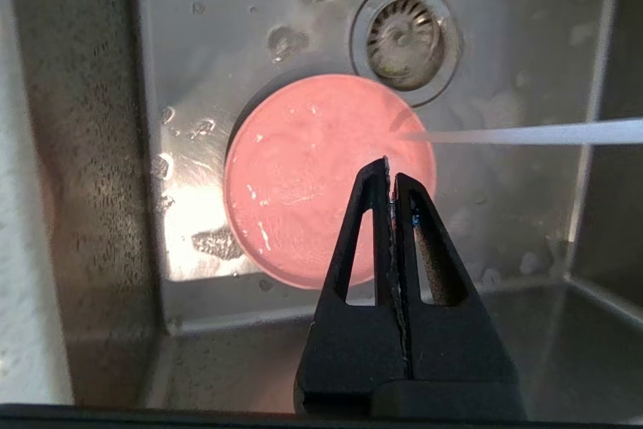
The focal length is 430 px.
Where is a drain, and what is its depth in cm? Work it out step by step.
Position in the image: (406, 36)
Opposite edges: (359, 11), (455, 66)
Span in pixels = sqrt((455 - 359)**2 + (66 - 11)**2) = 111 px
True span ~ 11.2 cm
Depth = focal length * true span / span in pixels = 430 * 11.2 / 111 = 43.4 cm
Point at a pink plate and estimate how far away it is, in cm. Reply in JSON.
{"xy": [310, 178], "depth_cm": 39.0}
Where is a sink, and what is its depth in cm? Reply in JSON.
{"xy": [94, 151], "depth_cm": 23.4}
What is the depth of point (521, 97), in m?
0.47
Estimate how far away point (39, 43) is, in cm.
17.3
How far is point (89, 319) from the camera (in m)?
0.21
